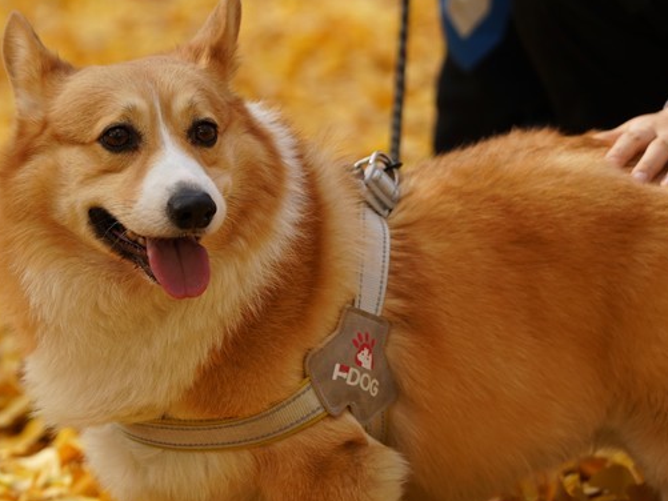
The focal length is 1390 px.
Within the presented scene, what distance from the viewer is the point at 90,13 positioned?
7.97 metres

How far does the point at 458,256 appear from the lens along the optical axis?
2.70 metres

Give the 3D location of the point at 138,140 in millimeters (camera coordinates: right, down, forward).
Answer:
(-349, -196, 2459)

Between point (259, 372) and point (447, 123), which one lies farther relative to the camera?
point (447, 123)

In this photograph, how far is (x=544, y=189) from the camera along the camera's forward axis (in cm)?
275

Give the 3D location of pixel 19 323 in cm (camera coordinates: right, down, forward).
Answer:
(-60, 14, 261)

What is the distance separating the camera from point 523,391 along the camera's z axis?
271 cm

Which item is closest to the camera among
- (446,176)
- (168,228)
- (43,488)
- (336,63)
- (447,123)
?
(168,228)

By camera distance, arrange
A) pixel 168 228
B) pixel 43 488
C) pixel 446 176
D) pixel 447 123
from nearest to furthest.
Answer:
pixel 168 228
pixel 446 176
pixel 43 488
pixel 447 123

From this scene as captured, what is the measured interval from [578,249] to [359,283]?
0.43 metres

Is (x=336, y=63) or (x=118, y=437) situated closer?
(x=118, y=437)

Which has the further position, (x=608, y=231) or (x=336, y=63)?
(x=336, y=63)

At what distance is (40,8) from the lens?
8.14 metres

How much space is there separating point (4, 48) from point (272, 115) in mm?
536

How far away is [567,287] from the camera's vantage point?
2701 millimetres

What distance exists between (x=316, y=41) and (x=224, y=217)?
491 cm

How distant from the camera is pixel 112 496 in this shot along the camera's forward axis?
2.75 meters

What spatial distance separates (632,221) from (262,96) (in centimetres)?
400

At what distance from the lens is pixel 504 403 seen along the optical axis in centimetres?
271

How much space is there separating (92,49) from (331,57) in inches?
49.8

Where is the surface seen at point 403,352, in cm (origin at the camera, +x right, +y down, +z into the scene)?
(13, 19, 264)

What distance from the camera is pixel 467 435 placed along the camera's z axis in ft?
8.90

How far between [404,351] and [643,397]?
509 millimetres
